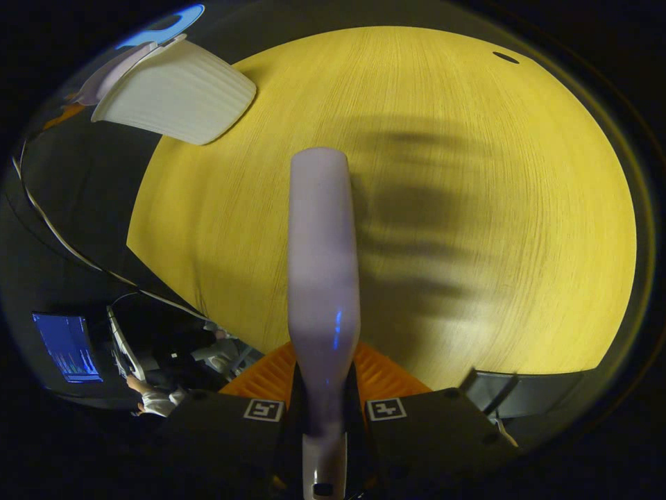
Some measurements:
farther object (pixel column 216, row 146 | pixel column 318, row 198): Pixel column 216, row 146.
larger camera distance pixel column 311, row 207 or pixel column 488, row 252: Pixel column 488, row 252.
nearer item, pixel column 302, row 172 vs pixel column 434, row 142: Pixel column 302, row 172.
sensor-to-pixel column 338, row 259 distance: 9.9cm.
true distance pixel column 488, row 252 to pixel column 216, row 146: 37.0cm.
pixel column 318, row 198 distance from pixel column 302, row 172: 2.0cm.
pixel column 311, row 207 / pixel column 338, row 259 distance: 3.0cm.
